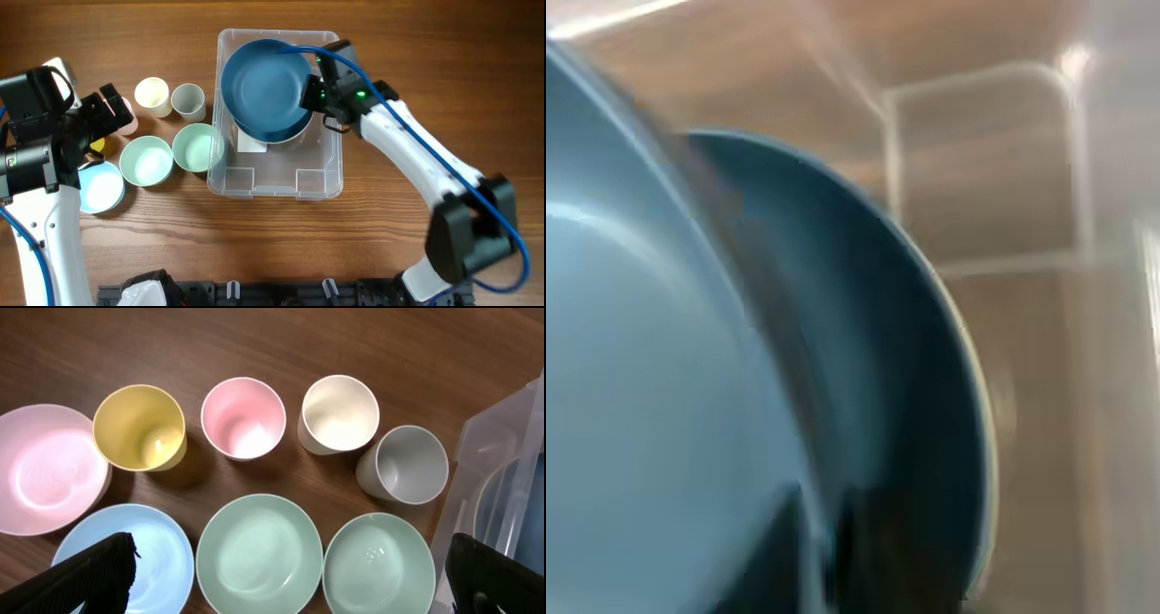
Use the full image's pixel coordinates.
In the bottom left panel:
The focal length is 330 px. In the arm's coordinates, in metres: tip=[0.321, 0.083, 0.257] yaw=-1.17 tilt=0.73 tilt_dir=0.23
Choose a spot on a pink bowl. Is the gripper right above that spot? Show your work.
Pink bowl: pixel (37, 469)
Spot straight below the gripper: (252, 529)
Error right in the image ≈ -0.225 m
Error up in the image ≈ 0.056 m
Image right, in the arm's axes = (cos(yaw), sin(yaw)) = (cos(-1.17), sin(-1.17)) = (0.390, -0.921)
Image up, in the arm's axes = (-sin(yaw), cos(yaw)) = (0.921, 0.390)
Move = error right * image right + error up * image up = -0.225 * (0.390, -0.921) + 0.056 * (0.921, 0.390) = (-0.036, 0.229) m
Target = tip + move = (0.321, 0.083) + (-0.036, 0.229) = (0.285, 0.312) m
Length of the move = sqrt((-0.036)^2 + 0.229^2) = 0.232 m
Lined up (within 0.02 m)? 0.232 >= 0.02, so no
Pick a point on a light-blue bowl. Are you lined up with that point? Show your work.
Light-blue bowl: pixel (152, 548)
Spot straight below the gripper: (252, 529)
Error right in the image ≈ -0.102 m
Error up in the image ≈ -0.020 m
Image right, in the arm's axes = (cos(yaw), sin(yaw)) = (cos(-1.17), sin(-1.17)) = (0.390, -0.921)
Image up, in the arm's axes = (-sin(yaw), cos(yaw)) = (0.921, 0.390)
Move = error right * image right + error up * image up = -0.102 * (0.390, -0.921) + (-0.020) * (0.921, 0.390) = (-0.058, 0.086) m
Target = tip + move = (0.321, 0.083) + (-0.058, 0.086) = (0.263, 0.169) m
Length of the move = sqrt((-0.058)^2 + 0.086^2) = 0.104 m
Lined up (within 0.02 m)? 0.104 >= 0.02, so no
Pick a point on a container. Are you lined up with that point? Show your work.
Container: pixel (533, 412)
Spot straight below the gripper: (252, 529)
Error right in the image ≈ 0.243 m
Error up in the image ≈ 0.105 m
Image right, in the arm's axes = (cos(yaw), sin(yaw)) = (cos(-1.17), sin(-1.17)) = (0.390, -0.921)
Image up, in the arm's axes = (-sin(yaw), cos(yaw)) = (0.921, 0.390)
Move = error right * image right + error up * image up = 0.243 * (0.390, -0.921) + 0.105 * (0.921, 0.390) = (0.191, -0.183) m
Target = tip + move = (0.321, 0.083) + (0.191, -0.183) = (0.512, -0.100) m
Length of the move = sqrt(0.191^2 + (-0.183)^2) = 0.265 m
Lined up (within 0.02 m)? 0.265 >= 0.02, so no
